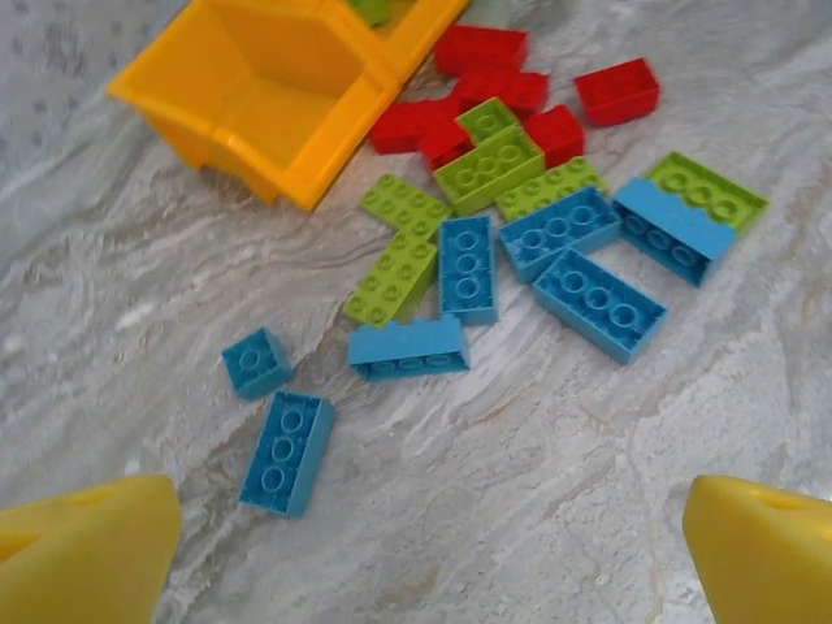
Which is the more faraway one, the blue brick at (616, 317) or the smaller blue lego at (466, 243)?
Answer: The smaller blue lego is more distant.
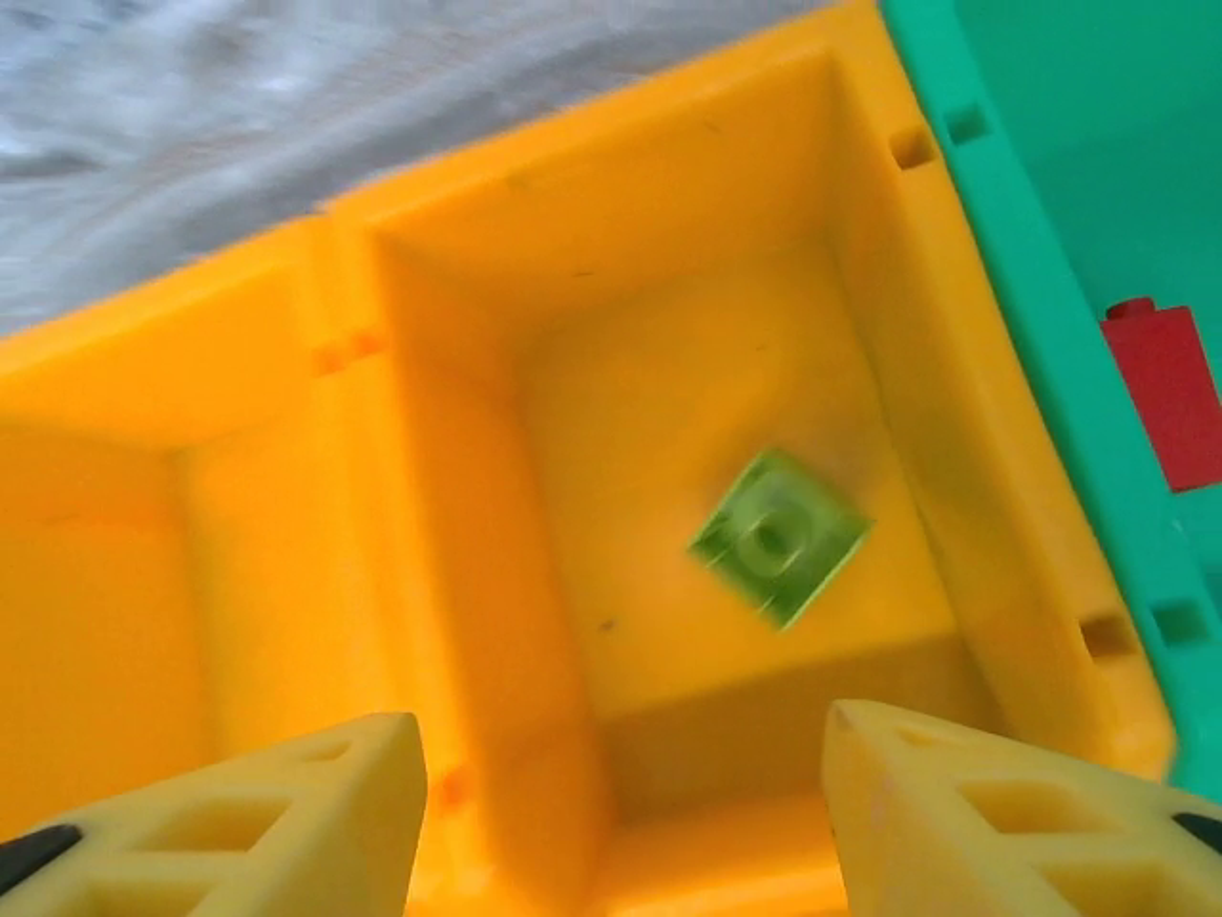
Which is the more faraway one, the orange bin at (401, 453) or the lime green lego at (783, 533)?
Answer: The lime green lego is more distant.
